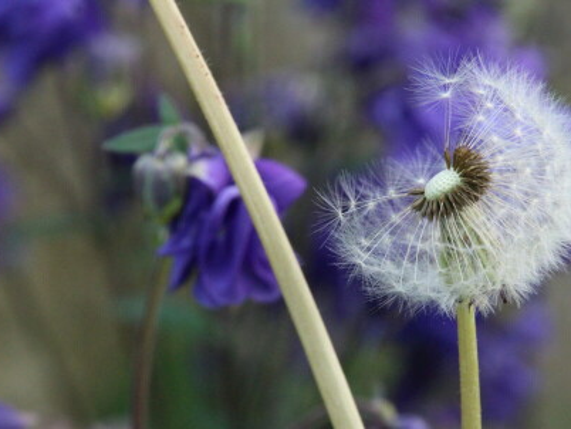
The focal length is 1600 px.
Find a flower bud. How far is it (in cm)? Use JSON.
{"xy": [161, 182], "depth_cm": 38.1}
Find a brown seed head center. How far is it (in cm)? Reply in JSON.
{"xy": [458, 192], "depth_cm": 28.9}
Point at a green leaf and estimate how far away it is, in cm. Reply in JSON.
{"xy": [135, 141], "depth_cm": 39.1}
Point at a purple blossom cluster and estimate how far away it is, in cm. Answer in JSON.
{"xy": [226, 233], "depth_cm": 37.4}
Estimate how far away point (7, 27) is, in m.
0.504
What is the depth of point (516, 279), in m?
0.295
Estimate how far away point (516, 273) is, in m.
0.295
